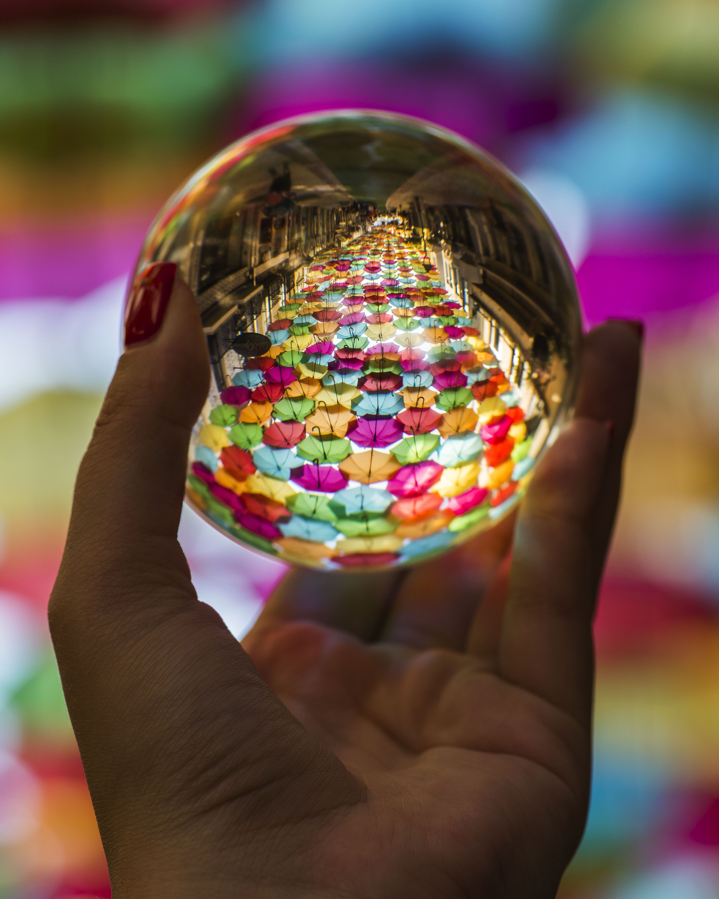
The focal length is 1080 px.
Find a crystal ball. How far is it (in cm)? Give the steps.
Pixel: (367, 337)
Opposite edges: (346, 111), (389, 564)
Size in the image = √((389 - 346)² + (564 - 111)²) = 455 px
Real size ≈ 8.0 cm
Distance = focal length × real size / size in the image = 1080 × 8.0 / 455 = 19.0 cm
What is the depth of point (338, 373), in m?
0.180
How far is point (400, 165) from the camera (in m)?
0.191
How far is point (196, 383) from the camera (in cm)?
19.0
